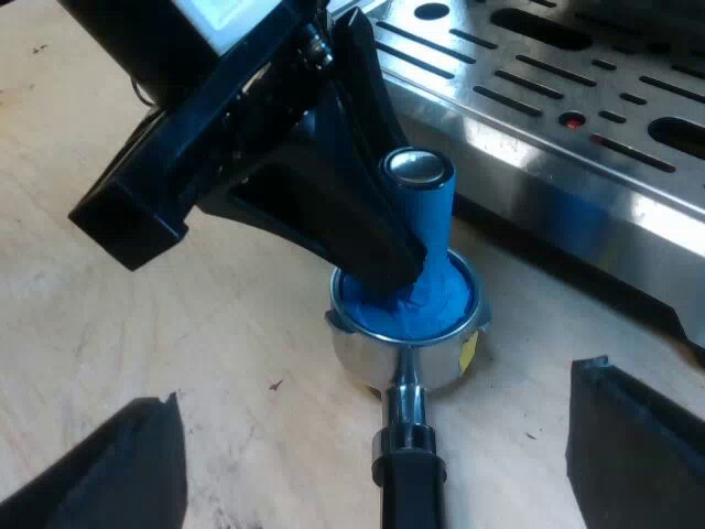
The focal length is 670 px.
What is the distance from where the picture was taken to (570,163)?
269 mm

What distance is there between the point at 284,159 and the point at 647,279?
147 mm

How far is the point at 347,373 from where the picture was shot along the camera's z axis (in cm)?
28.2

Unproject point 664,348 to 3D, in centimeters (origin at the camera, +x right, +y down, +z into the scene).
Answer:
(12.1, 2.9, 27.1)

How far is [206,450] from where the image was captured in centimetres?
26.7

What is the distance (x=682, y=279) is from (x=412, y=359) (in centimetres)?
10.1

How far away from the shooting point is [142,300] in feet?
1.065

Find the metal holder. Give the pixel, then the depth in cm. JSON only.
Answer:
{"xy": [402, 354], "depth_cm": 23.7}

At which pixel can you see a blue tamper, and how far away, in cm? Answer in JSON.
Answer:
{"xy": [429, 211], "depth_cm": 21.6}

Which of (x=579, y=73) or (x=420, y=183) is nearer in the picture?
(x=420, y=183)

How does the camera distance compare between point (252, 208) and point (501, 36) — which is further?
point (501, 36)

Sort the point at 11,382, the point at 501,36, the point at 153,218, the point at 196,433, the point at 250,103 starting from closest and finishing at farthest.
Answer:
the point at 153,218 < the point at 250,103 < the point at 196,433 < the point at 11,382 < the point at 501,36

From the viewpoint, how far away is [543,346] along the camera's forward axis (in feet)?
0.915

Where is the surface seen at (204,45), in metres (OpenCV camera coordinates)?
(-0.042, -0.062, 0.181)

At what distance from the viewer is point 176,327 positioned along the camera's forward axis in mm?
310

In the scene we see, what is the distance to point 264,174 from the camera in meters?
0.198

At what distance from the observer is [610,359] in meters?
0.271

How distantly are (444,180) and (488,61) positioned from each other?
0.452ft

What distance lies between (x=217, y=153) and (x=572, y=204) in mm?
146
